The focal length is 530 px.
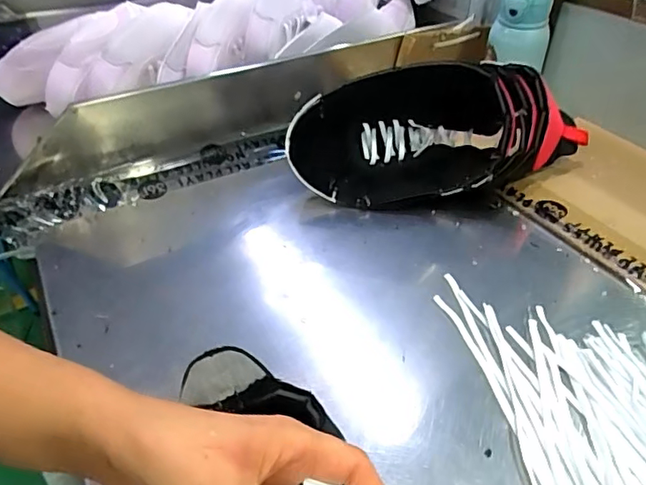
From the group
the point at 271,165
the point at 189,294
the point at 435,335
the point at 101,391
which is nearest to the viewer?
the point at 101,391

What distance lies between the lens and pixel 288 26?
779 mm

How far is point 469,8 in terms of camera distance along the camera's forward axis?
0.855 meters

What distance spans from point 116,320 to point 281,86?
406mm

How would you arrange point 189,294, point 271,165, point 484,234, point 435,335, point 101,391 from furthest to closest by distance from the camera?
point 271,165 > point 484,234 > point 189,294 > point 435,335 > point 101,391

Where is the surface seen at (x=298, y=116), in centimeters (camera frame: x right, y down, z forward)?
(-2.9, -14.5, 61.4)

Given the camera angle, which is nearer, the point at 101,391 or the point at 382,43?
the point at 101,391

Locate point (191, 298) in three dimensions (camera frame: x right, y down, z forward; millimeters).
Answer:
(-129, 55, 526)

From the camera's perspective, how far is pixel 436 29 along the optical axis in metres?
0.790

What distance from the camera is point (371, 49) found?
75.1 centimetres

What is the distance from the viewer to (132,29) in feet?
2.458

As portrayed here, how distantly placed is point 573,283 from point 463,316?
0.394 ft

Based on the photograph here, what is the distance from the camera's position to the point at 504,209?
0.615 m

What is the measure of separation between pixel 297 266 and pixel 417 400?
0.644 feet

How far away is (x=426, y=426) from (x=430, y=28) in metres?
0.602

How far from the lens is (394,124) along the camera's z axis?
2.123 feet

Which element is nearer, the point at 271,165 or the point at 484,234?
the point at 484,234

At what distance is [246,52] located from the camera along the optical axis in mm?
785

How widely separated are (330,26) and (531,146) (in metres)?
0.364

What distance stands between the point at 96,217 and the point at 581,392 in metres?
0.515

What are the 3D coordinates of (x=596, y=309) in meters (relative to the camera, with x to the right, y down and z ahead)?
(0.247, 0.060, 0.481)

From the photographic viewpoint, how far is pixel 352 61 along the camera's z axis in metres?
0.761

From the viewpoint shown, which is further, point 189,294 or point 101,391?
point 189,294
